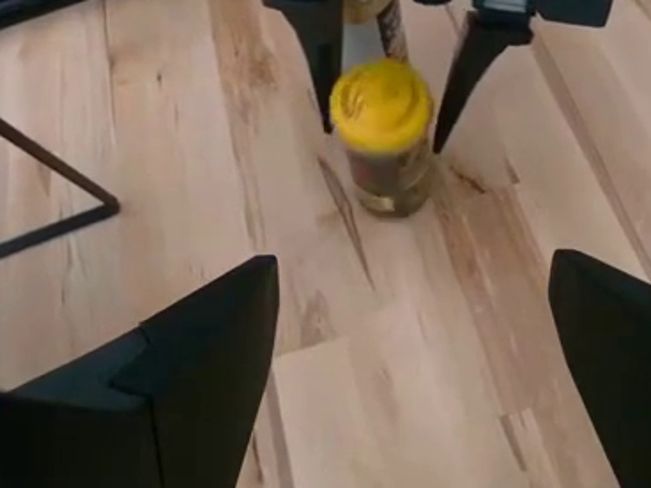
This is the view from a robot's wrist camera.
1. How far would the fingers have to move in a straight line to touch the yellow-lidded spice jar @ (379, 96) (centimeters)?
17.6
